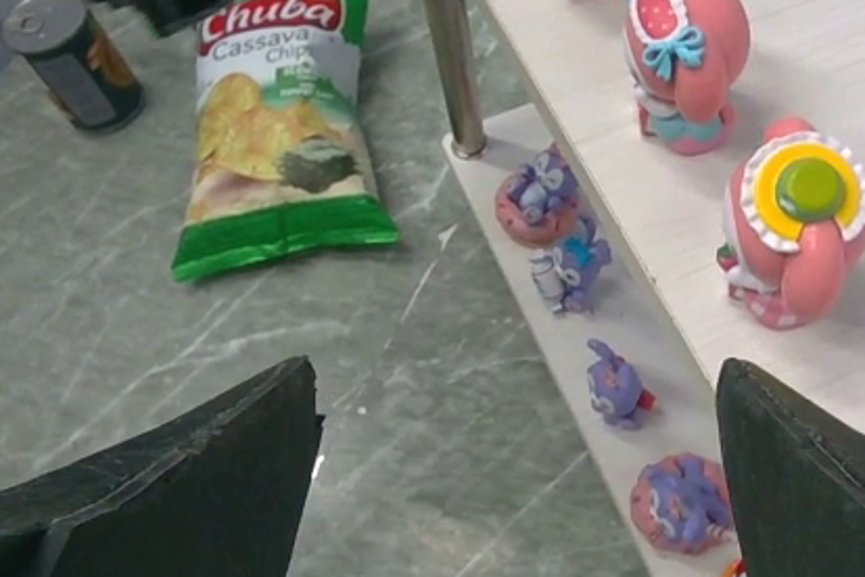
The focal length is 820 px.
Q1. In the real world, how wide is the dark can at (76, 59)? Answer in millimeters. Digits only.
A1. 67

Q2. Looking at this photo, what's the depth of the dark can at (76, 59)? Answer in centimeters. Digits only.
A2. 69.0

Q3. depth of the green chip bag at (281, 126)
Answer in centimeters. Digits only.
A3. 64.9

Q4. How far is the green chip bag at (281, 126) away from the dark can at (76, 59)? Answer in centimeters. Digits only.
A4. 20.4

